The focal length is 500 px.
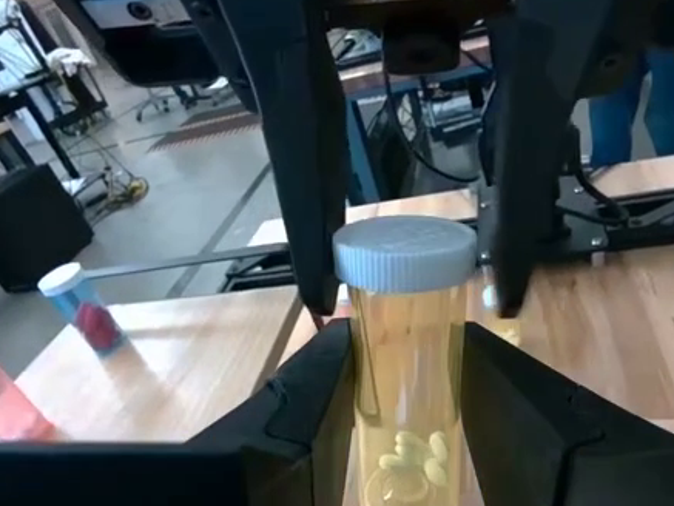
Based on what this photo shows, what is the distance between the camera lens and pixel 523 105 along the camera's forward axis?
0.09m

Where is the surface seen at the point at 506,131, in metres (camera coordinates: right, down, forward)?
(0.034, -0.024, 0.099)

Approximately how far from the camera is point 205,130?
4.78 m

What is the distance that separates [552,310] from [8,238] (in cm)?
314.0

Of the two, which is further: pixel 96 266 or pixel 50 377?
pixel 96 266

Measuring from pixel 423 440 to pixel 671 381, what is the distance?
0.34 m

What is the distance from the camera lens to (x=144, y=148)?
4.79 m

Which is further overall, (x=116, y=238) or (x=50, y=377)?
(x=116, y=238)

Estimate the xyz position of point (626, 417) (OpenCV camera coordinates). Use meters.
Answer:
(0.038, 0.022, 0.063)

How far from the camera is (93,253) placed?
10.465ft

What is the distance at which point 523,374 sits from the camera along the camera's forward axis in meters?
0.08

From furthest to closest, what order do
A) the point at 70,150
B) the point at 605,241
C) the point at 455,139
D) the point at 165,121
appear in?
the point at 165,121 → the point at 70,150 → the point at 455,139 → the point at 605,241

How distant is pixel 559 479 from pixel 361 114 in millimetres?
1615

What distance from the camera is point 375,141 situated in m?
1.78

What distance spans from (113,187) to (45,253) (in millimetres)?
971

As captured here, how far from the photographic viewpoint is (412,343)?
9.2 centimetres

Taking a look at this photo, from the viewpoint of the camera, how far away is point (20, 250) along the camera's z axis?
2.92m

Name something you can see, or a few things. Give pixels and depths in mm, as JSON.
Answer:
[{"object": "yellow medicine bottle", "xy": [401, 417], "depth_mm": 98}]
